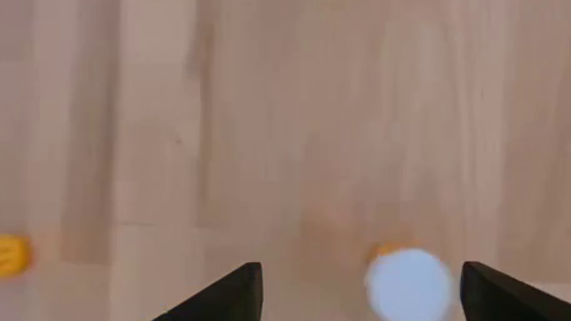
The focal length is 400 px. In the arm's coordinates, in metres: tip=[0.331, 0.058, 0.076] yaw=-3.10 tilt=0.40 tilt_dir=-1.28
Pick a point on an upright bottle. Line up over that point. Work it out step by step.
Upright bottle: pixel (407, 287)
Going straight down, the gripper lands at: (362, 252)
Offset right in the image ≈ 0.015 m
Offset up in the image ≈ -0.007 m
Image right, in the arm's axes = (cos(yaw), sin(yaw)) = (cos(-3.10), sin(-3.10)) = (-0.999, -0.042)
Image up, in the arm's axes = (-sin(yaw), cos(yaw)) = (0.042, -0.999)
Move = offset right × image right + offset up × image up = 0.015 × (-0.999, -0.042) + (-0.007) × (0.042, -0.999) = (-0.015, 0.006) m
Target = tip + move = (0.331, 0.058) + (-0.015, 0.006) = (0.316, 0.064) m
Distance to move = √((-0.015)² + 0.006²) = 0.016 m
Lined up to begin with (within 0.02 m)? 0.016 < 0.02, so yes
